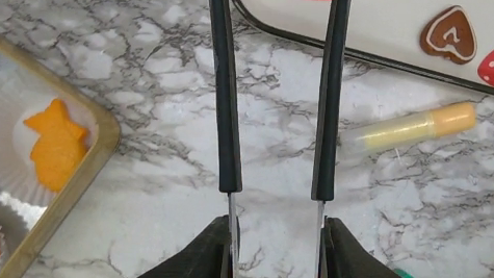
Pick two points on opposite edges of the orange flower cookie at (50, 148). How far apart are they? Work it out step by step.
Actual span ≈ 3.9 cm
Endpoints: (34, 162), (78, 125)
Span in pixels = √((78 - 34)² + (162 - 125)²) = 57 px
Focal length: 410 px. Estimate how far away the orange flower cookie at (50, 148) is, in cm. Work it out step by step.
Depth = focal length · actual span / span in pixels = 410 · 3.9 / 57 = 28.1 cm
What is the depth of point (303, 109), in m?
0.333
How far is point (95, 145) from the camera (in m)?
0.253
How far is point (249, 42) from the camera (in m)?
0.320
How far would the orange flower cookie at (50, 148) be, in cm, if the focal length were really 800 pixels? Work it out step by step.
Depth = focal length · actual span / span in pixels = 800 · 3.9 / 57 = 54.7 cm
